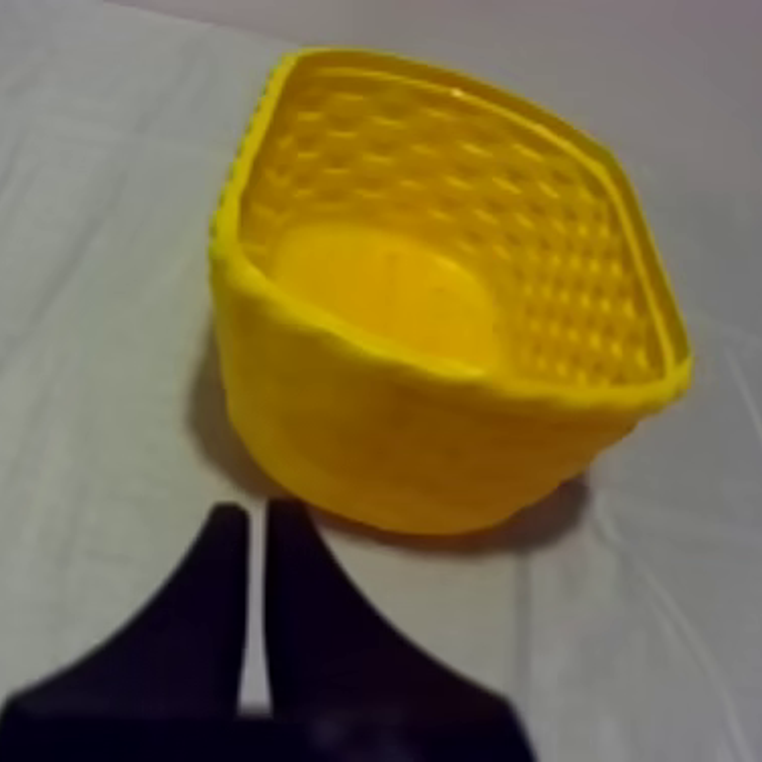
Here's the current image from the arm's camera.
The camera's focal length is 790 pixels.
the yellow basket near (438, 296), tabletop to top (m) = 0.105
